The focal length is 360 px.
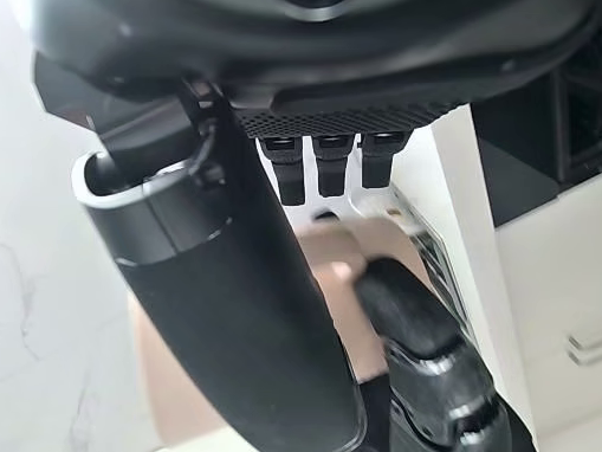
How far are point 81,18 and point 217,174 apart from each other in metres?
0.03

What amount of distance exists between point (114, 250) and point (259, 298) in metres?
0.03

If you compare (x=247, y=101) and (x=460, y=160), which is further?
(x=460, y=160)

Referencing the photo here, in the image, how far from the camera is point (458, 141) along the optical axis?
37.6 centimetres

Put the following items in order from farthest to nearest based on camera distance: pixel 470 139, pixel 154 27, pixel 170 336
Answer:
pixel 470 139 → pixel 170 336 → pixel 154 27

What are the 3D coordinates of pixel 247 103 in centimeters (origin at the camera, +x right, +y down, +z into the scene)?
(-1.0, -2.2, 6.4)

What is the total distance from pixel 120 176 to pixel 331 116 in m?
0.05

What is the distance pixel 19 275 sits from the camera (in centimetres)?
87.5

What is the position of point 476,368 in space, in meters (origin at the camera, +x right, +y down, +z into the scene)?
(0.060, 0.049, 0.125)

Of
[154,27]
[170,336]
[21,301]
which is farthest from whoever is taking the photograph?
[21,301]

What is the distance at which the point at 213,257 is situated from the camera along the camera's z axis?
0.07 m

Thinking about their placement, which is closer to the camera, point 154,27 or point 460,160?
point 154,27

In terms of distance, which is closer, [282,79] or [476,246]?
[282,79]

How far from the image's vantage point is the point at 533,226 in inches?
20.30

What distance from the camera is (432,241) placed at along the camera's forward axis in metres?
0.53

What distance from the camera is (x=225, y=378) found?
0.08 metres

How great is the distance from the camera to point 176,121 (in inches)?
2.38

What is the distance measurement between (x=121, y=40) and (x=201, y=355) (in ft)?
0.20

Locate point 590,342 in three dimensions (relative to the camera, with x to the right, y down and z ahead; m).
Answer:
(0.553, 0.223, 0.706)

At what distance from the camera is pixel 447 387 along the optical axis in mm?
123

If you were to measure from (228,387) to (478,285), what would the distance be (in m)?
0.49

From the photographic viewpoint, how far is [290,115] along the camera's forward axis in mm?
67

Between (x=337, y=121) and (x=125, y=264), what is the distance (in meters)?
0.06
